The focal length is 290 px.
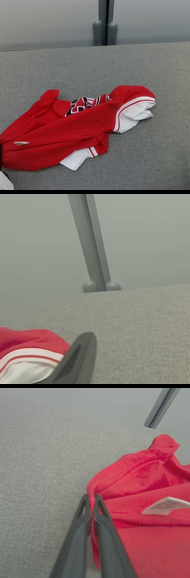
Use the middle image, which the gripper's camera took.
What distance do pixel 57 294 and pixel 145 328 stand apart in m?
0.52

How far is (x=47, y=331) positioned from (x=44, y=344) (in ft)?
0.07

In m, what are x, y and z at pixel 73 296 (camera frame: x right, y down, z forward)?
(-0.034, 0.013, 0.475)

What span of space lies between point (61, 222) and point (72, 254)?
82mm

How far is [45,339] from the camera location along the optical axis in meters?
0.28

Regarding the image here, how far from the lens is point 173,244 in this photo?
2.277 feet

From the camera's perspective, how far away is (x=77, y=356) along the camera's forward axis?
0.10m

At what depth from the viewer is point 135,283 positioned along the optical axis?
76.3 centimetres

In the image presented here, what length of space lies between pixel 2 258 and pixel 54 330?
499 mm

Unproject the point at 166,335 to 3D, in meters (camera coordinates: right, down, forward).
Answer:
(0.081, 0.054, 0.327)

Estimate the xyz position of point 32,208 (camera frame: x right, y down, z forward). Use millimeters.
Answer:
(-144, -189, 746)

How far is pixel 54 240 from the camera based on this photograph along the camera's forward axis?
30.42 inches

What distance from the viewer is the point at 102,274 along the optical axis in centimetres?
79.4

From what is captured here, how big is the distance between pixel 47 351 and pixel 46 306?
0.671 feet

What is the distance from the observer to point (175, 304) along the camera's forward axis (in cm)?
38.7

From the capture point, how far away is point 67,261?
2.608 feet

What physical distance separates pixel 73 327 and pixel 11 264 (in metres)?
0.50

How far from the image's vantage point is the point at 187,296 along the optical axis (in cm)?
40.7
